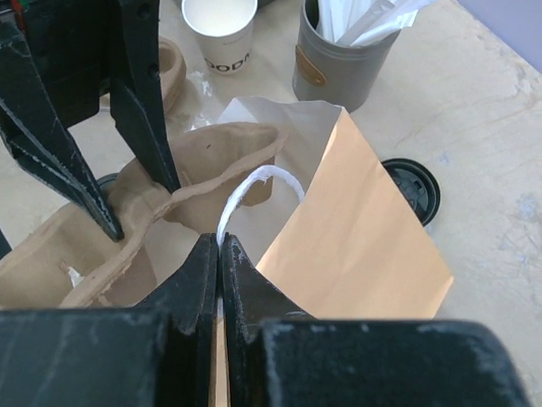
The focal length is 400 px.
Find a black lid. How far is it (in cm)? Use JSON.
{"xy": [414, 180], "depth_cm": 49.5}
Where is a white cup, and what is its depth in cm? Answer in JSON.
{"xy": [220, 2], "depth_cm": 49.0}
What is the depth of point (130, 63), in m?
0.200
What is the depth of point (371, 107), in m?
0.534
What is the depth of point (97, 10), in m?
0.187
